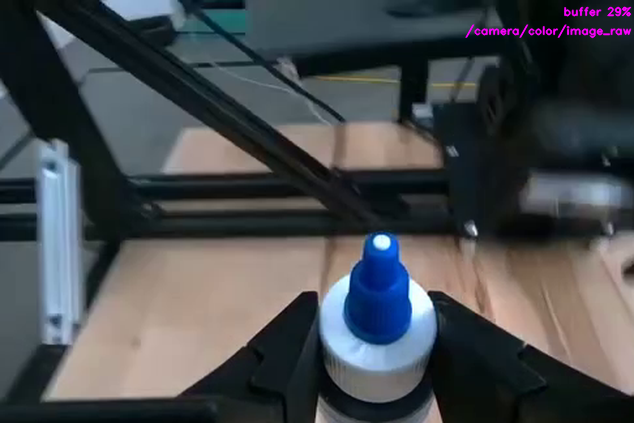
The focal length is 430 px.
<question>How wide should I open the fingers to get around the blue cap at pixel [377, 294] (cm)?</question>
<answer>1.2 cm</answer>
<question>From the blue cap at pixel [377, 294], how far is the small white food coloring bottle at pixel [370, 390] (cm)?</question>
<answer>2.4 cm</answer>
